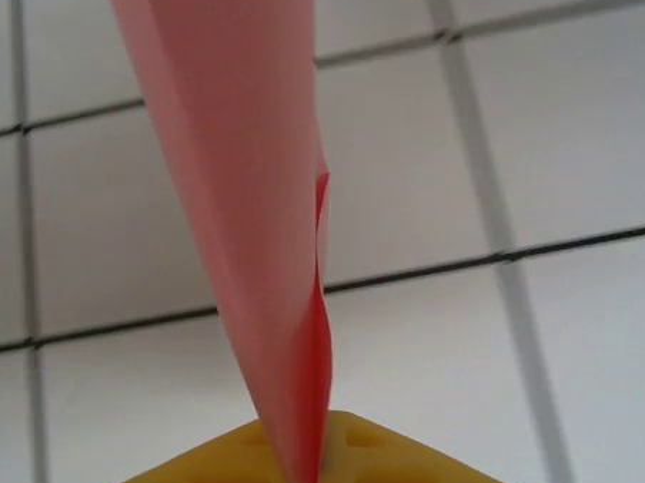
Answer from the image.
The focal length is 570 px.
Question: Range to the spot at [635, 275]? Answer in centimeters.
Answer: 22.0 cm, roughly.

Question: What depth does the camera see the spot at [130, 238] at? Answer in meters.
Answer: Close to 0.242 m.

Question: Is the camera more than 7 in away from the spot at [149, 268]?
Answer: yes

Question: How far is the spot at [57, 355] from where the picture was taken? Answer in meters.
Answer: Estimated at 0.234 m.

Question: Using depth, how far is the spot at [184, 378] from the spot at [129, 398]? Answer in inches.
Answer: I get 1.0 in.

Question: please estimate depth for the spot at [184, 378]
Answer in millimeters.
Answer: Close to 228 mm.

